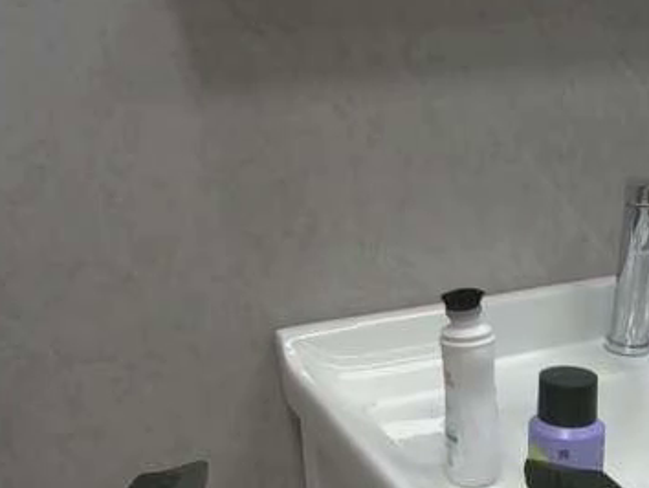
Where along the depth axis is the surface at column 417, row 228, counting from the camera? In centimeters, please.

76.0 cm

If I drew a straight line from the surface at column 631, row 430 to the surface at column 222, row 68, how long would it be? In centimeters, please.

53.9 cm

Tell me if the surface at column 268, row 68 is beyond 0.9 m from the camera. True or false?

False

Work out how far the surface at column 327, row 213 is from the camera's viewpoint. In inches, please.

28.6 in

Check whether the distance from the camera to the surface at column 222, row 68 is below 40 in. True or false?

True

